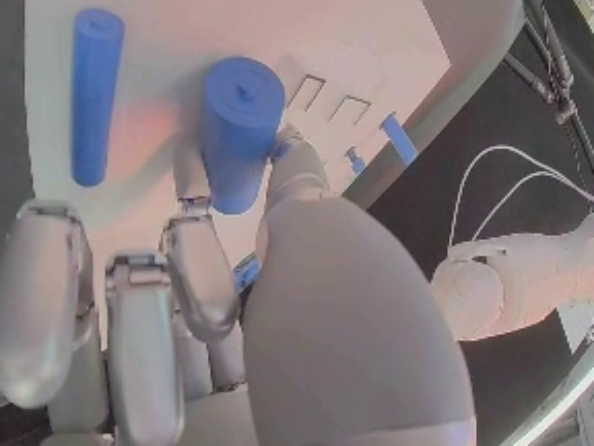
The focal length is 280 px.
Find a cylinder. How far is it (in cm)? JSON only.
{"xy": [97, 40], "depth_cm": 5.8}
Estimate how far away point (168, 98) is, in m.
0.103
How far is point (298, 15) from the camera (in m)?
0.108
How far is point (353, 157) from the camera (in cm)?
25.4
